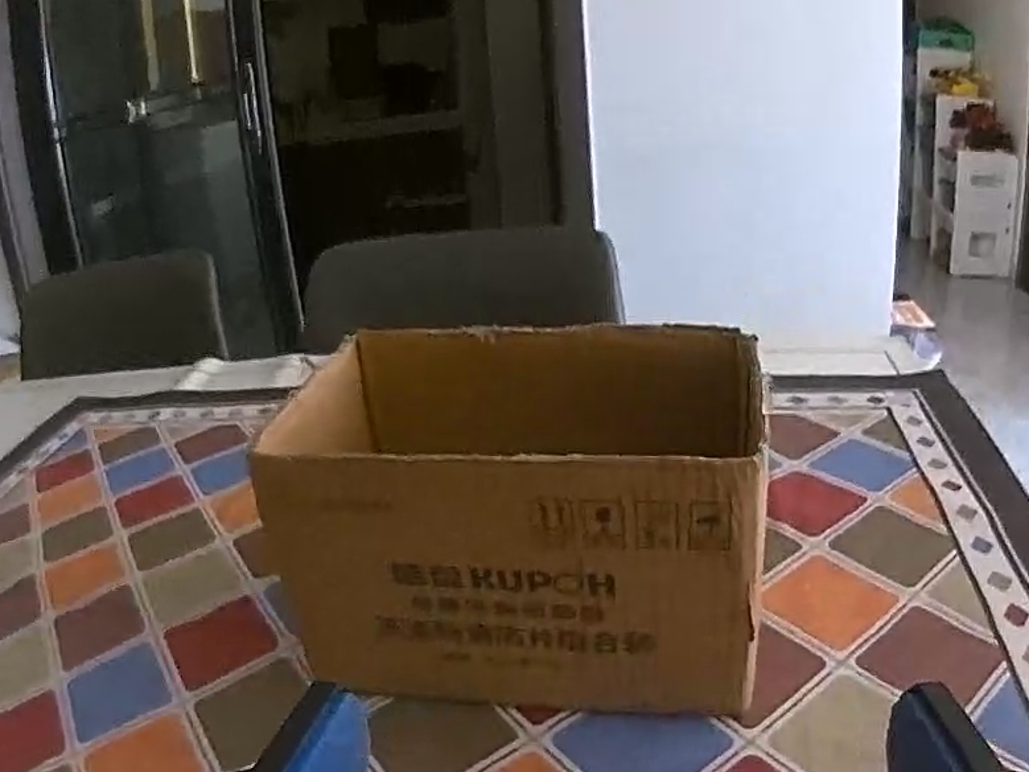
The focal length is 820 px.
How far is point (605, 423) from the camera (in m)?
0.477
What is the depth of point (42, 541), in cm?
55.9
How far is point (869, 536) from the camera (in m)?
0.527
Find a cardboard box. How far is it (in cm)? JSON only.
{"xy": [517, 517], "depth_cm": 34.3}
